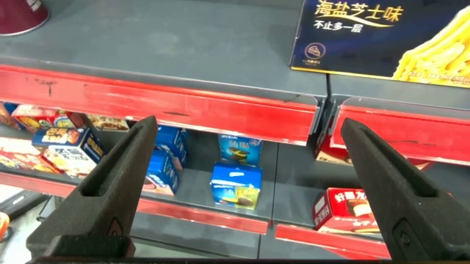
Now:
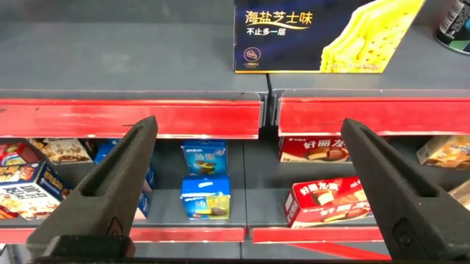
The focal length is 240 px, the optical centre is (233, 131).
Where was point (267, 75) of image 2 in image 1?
[327, 75]
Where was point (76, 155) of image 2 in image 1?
[117, 123]
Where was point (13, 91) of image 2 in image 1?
[64, 65]
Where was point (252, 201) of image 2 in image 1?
[280, 195]
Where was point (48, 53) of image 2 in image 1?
[100, 26]
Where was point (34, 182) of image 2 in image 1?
[78, 147]
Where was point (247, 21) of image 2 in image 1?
[318, 12]
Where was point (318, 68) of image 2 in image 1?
[391, 74]
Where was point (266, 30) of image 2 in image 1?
[338, 25]
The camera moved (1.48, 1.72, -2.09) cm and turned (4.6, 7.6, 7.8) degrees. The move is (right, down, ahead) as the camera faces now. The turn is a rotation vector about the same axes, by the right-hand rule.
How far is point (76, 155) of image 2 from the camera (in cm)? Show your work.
Match in image 1: (117, 123)
Lens distortion: small
Corrected for the turn = (117, 123) rotated by (-4.6, -7.6, -7.8) degrees = (76, 162)
Parallax in y = 162 - 155 = 7 px, too small to triangulate
Depth ≈ 63.6 cm
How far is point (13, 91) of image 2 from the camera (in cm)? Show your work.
Match in image 1: (64, 65)
Lens distortion: small
Corrected for the turn = (64, 65) rotated by (-4.6, -7.6, -7.8) degrees = (7, 107)
Parallax in y = 107 - 91 = 16 px
Pixels from centre = 107 - 131 = -24 px
Depth = (focal length * move down - pixels from centre * move ahead) / parallax = (240 * 1.72 - (-24) * (-2.09)) / 16 = (412.8 - 50.16) / 16 = 362.64 / 16 = 22.7 cm
